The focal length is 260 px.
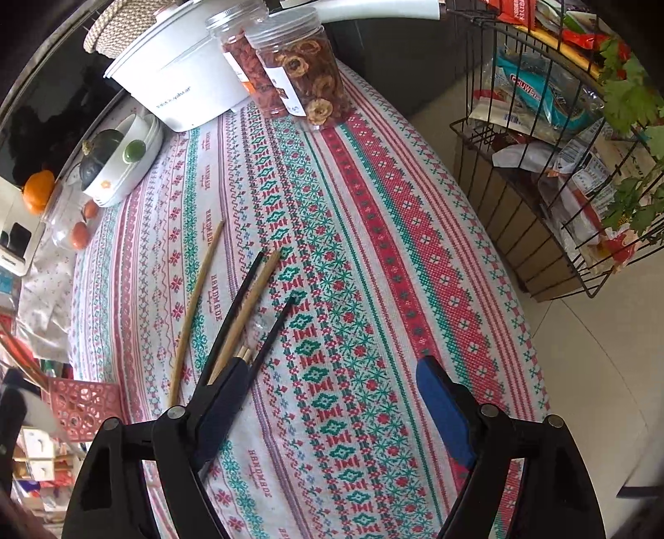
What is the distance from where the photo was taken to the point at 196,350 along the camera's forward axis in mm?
186

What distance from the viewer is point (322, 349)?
0.160m

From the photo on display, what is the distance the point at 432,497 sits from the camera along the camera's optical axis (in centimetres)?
11.1

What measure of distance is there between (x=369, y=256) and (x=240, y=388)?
11.2 centimetres

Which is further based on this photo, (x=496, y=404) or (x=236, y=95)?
(x=236, y=95)

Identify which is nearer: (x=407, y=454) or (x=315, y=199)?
(x=407, y=454)

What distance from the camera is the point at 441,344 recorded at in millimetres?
137

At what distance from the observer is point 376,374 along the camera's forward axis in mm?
146

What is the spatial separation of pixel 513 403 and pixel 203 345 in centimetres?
22.4

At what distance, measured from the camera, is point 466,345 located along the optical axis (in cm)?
13.1

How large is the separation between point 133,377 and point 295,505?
0.210m

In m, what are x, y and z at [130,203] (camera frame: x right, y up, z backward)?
(-0.307, 0.133, -0.278)

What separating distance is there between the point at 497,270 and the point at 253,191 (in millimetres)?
207

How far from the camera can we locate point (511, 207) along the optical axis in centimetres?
28.0

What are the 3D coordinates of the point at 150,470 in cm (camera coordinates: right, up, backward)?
(-19.8, -19.4, -17.0)

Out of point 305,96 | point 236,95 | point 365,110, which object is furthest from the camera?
point 236,95

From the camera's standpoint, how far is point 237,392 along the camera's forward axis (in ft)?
0.336
